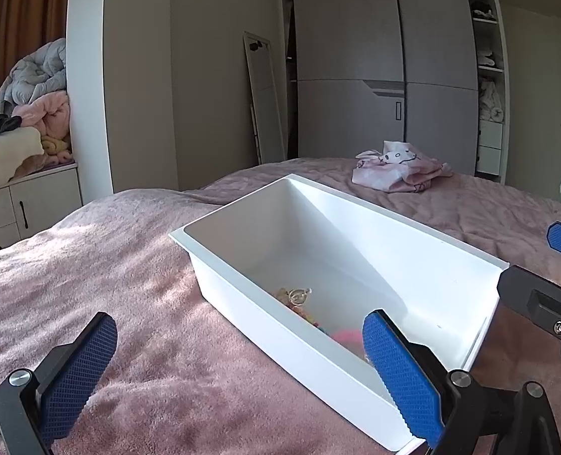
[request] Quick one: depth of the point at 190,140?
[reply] About 64.4 in
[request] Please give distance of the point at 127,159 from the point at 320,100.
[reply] About 68.5 in
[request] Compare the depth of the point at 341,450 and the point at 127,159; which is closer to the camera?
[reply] The point at 341,450
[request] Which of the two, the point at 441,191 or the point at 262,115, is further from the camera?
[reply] The point at 262,115
